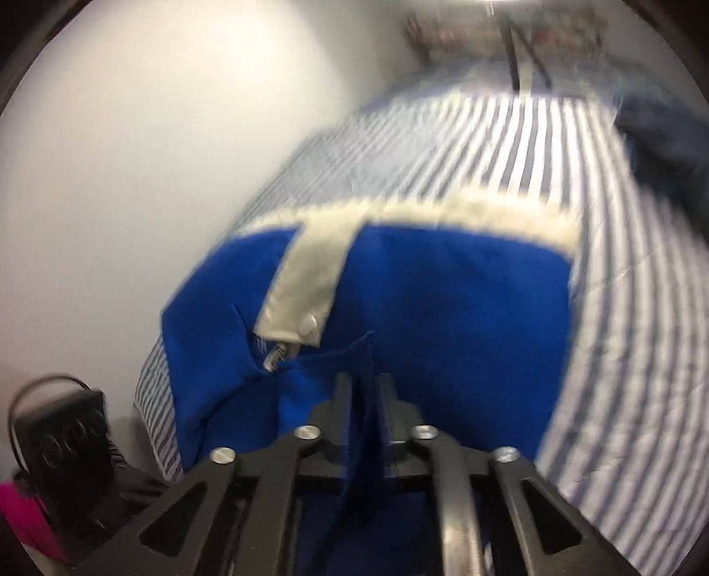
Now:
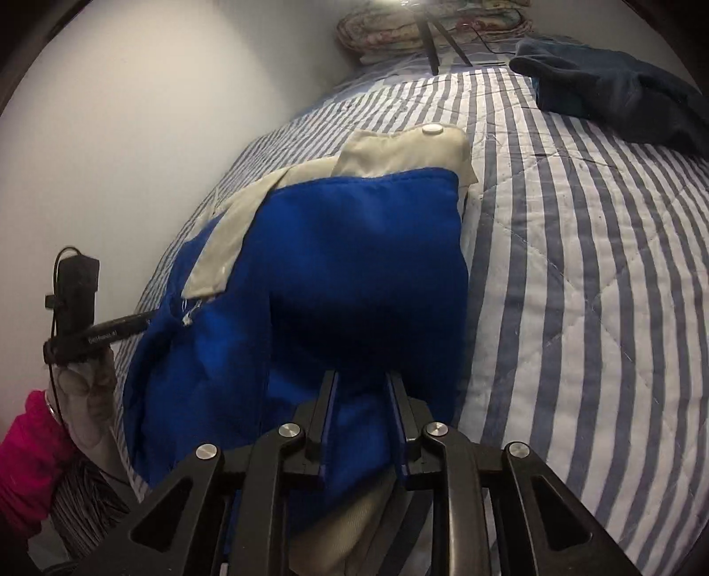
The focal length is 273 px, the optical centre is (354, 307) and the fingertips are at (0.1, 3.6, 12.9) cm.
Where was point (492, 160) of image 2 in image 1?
[590, 249]
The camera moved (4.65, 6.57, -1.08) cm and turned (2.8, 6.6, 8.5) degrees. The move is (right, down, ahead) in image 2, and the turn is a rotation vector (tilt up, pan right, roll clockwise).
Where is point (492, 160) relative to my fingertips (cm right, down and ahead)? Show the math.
Same point in image 1: (590, 249)
Lens distortion: too large to triangulate
Depth ≈ 19.8 cm
Right of the camera ≈ 12.6 cm
Down from the camera ≈ -13.4 cm
From the fingertips = (right, down, depth) − fingertips = (12.6, -13.4, 19.8) − (0.1, 3.6, 12.9) = (12.5, -17.0, 6.9) cm
Between the fingers? no
